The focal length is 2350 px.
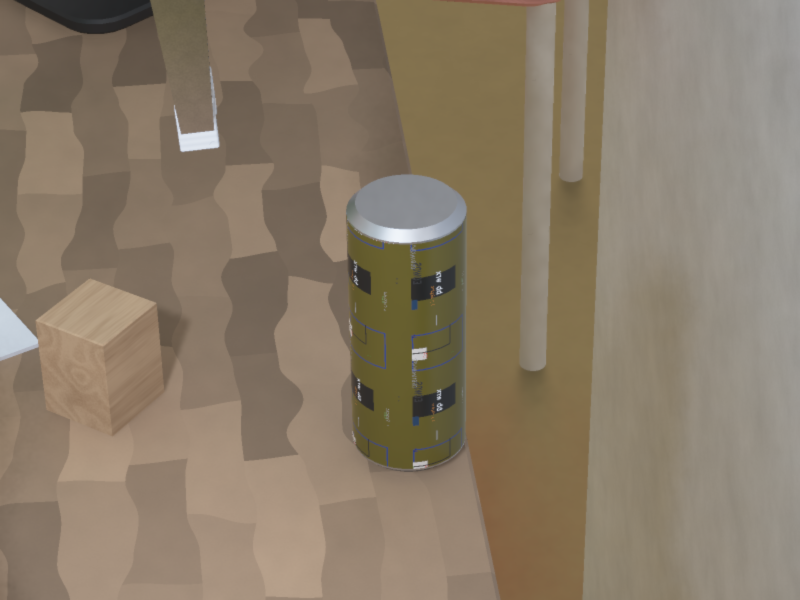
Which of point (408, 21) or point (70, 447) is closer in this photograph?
point (70, 447)

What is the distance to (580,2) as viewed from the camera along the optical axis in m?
2.65

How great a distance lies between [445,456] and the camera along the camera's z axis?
1.09 m

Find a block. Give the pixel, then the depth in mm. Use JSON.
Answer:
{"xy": [100, 356], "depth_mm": 1087}

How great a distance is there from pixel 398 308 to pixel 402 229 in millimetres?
39

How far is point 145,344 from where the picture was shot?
1113 millimetres

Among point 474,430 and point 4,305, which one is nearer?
point 4,305

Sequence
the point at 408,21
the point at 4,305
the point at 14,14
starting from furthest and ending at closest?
the point at 408,21, the point at 14,14, the point at 4,305

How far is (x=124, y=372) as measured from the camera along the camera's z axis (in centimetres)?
110.4

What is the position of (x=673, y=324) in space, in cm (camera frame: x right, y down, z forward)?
(19.2, 1.7, 164.6)

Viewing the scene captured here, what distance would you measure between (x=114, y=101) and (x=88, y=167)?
74mm

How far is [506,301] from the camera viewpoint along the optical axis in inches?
101.76

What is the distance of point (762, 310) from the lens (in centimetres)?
137.6

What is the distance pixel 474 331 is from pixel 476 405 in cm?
13.1

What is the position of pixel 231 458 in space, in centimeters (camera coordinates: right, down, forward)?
(-7.9, 7.4, 109.9)

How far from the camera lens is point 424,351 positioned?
1045 millimetres

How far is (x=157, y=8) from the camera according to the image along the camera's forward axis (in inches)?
33.42

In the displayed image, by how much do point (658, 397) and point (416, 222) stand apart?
73.6cm
